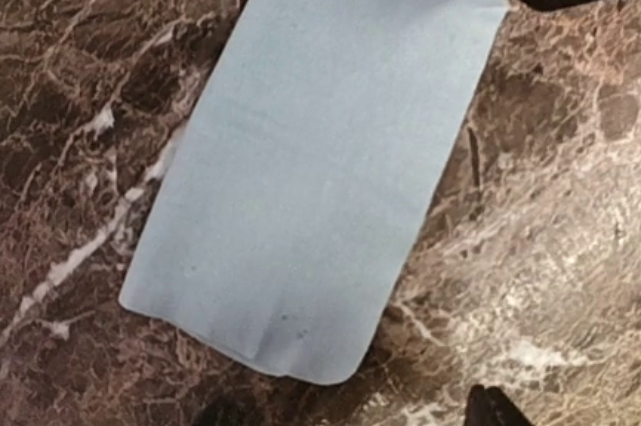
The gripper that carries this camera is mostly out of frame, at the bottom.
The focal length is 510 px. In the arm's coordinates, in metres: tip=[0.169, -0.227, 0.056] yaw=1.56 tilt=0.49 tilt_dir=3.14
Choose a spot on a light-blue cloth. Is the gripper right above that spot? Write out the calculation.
Light-blue cloth: at (292, 206)
Spot straight below the gripper: (358, 343)
Error right in the image ≈ -0.018 m
Error up in the image ≈ 0.041 m
Image right, in the arm's axes = (cos(yaw), sin(yaw)) = (cos(1.56), sin(1.56)) = (0.011, 1.000)
Image up, in the arm's axes = (-sin(yaw), cos(yaw)) = (-1.000, 0.011)
Move = error right * image right + error up * image up = -0.018 * (0.011, 1.000) + 0.041 * (-1.000, 0.011) = (-0.041, -0.018) m
New position = tip + move = (0.169, -0.227) + (-0.041, -0.018) = (0.128, -0.245) m
Distance to move = sqrt((-0.041)^2 + (-0.018)^2) = 0.045 m
Lined up (within 0.02 m)? 0.045 >= 0.02, so no
